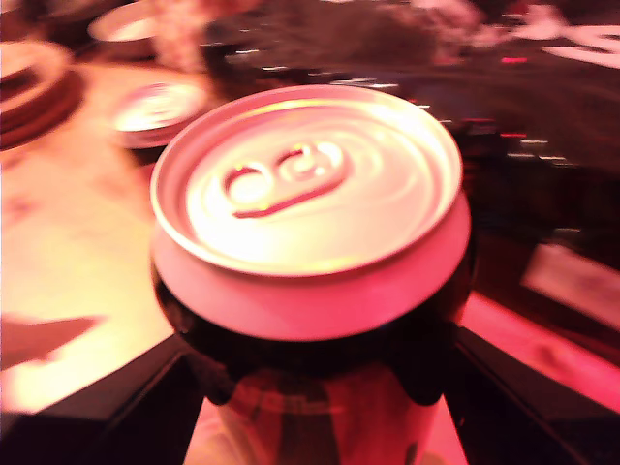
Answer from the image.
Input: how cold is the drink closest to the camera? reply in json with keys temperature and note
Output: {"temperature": null, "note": "can't tell temperature from a photo"}
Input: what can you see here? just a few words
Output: drink cans, a light tabletop, dark gripper fingers, blurry round stacked items
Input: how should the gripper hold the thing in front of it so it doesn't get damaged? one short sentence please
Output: grip it gently around the sides and keep it upright, since thin metal dents easily.
Input: How far into the scene is the point near [308, 194], counting from the camera in centimeters?
Output: I'd estimate 8.0 centimeters.
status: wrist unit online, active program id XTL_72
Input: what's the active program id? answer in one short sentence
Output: the active program id is XTL_72.
